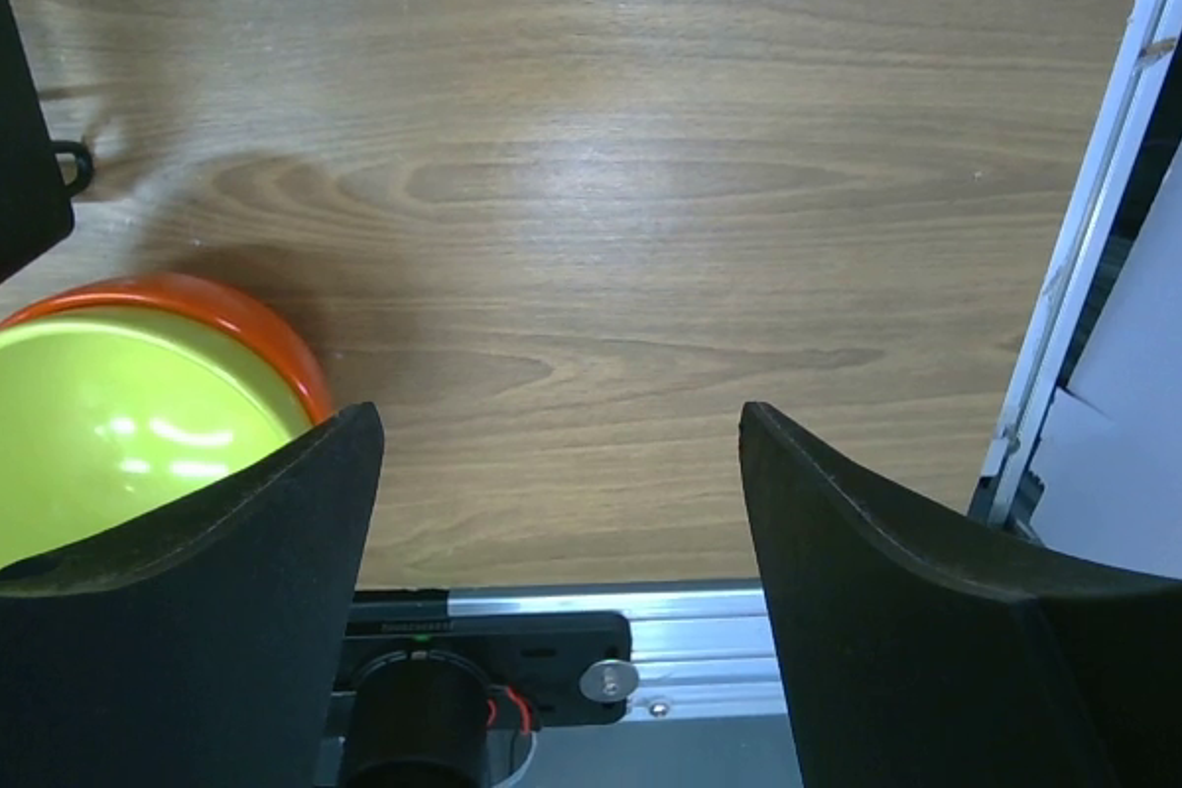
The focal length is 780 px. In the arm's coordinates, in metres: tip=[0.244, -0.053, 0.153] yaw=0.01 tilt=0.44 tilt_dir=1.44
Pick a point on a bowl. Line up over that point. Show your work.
Bowl: pixel (95, 414)
Going straight down, the gripper lands at: (542, 209)
Offset right in the image ≈ -0.150 m
Offset up in the image ≈ -0.053 m
Image right, in the arm's axes = (cos(yaw), sin(yaw)) = (cos(0.01), sin(0.01)) = (1.000, 0.010)
Image up, in the arm's axes = (-sin(yaw), cos(yaw)) = (-0.010, 1.000)
Move = offset right · image right + offset up · image up = -0.150 · (1.000, 0.010) + (-0.053) · (-0.010, 1.000) = (-0.149, -0.054) m
New position = tip + move = (0.244, -0.053) + (-0.149, -0.054) = (0.095, -0.107) m
Distance to move = √((-0.149)² + (-0.054)²) = 0.158 m
Lined up before moving (within 0.02 m)? 0.158 ≥ 0.02, so no
